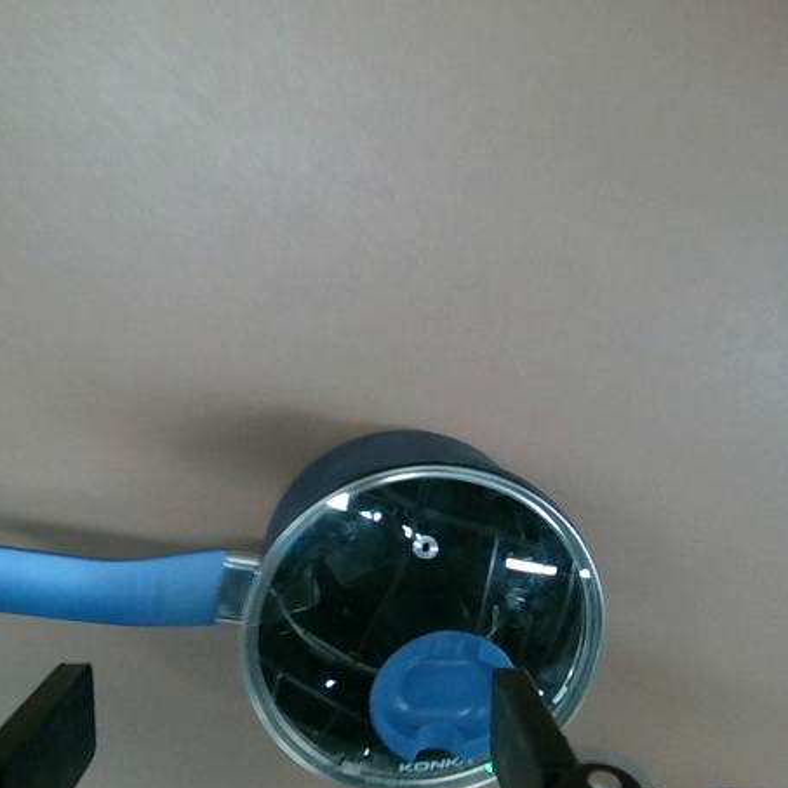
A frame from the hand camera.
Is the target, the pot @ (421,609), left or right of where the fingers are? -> right
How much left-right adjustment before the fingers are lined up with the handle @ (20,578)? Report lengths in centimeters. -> left by 12.4 centimeters
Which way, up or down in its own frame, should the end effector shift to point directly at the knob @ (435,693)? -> down
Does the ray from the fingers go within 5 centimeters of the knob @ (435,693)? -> no
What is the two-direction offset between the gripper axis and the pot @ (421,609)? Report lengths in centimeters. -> right by 4.8 centimeters / down by 3.3 centimeters
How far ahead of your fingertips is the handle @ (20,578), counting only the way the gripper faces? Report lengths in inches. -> ~4.6 inches
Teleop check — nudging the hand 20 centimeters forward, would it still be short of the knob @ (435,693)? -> no
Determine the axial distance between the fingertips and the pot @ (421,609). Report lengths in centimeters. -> ~13.8 centimeters
